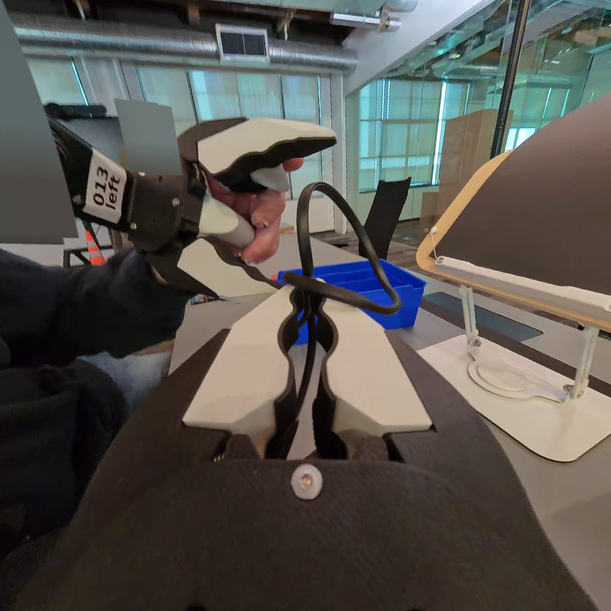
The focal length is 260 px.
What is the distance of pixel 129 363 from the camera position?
0.51m

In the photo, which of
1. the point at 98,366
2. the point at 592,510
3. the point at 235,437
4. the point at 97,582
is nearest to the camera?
the point at 97,582

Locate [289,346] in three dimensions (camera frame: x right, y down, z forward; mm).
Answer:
(-6, 17, 106)

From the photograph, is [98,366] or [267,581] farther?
[98,366]

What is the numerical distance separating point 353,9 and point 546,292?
430.1cm

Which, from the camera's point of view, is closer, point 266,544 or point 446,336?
point 266,544

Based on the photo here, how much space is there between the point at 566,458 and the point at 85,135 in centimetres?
423.0

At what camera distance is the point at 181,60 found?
11.621ft

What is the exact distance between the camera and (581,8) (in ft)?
9.03

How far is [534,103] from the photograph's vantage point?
374.7 centimetres

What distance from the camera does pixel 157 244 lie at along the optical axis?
7.04 inches

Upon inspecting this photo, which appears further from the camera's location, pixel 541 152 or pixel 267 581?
pixel 541 152

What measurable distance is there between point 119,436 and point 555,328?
2.286 ft

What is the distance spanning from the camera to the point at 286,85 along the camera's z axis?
4.51 meters

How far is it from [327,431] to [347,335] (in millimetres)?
270

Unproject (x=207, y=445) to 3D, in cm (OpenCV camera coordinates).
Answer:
(-2.2, 3.2, 5.9)

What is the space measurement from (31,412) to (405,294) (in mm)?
545

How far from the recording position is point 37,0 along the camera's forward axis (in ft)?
9.74

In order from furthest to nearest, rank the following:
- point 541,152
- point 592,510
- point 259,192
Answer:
point 541,152 → point 592,510 → point 259,192

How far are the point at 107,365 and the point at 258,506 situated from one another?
56.5 centimetres

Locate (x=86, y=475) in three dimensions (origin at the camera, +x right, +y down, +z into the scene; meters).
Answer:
(-0.252, 0.196, 0.298)

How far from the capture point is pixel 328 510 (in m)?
0.05

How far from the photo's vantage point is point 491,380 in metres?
0.38
